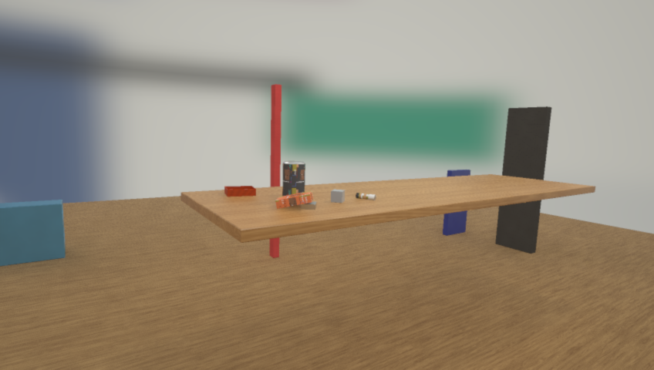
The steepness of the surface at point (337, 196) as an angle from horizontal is 90 degrees.
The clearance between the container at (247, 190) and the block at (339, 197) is 252 mm.
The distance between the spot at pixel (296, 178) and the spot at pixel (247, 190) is 209 mm.
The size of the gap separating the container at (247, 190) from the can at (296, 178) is 126 mm.
